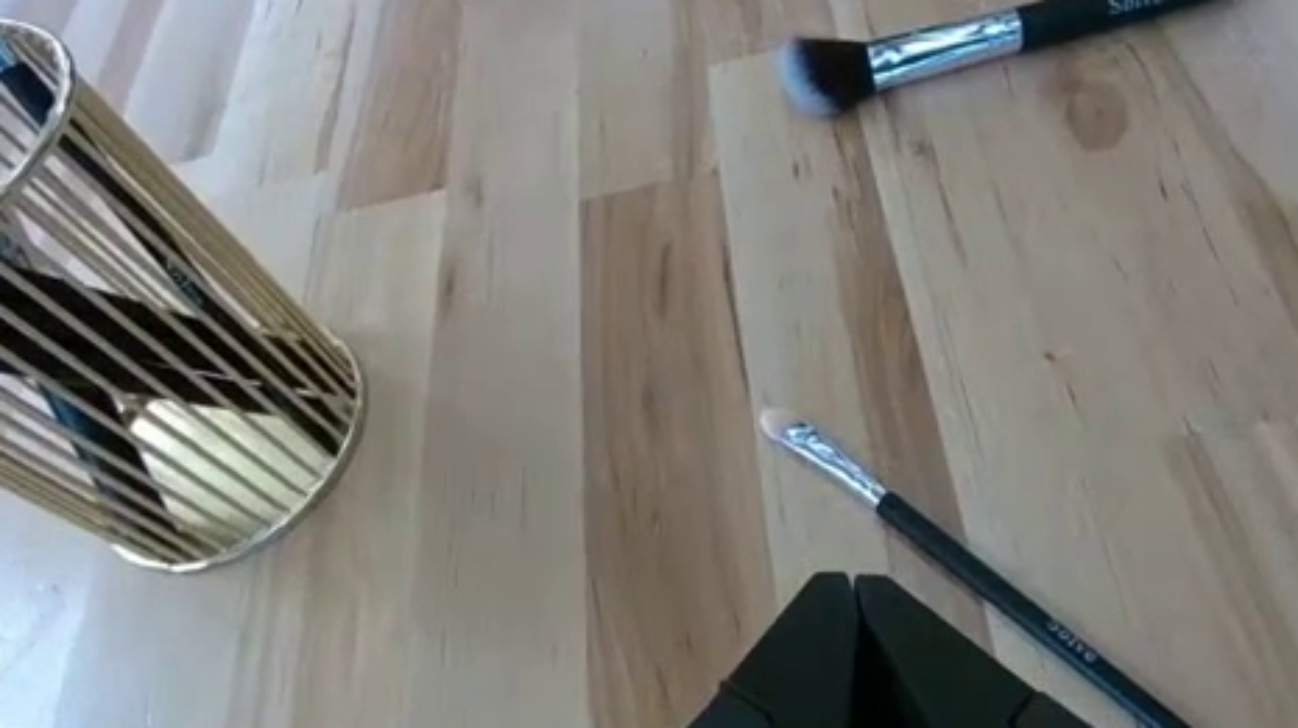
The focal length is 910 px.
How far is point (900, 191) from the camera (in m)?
0.253
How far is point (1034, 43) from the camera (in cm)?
26.8
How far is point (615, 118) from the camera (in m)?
0.288
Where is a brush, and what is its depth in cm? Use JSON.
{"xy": [836, 68], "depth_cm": 26.7}
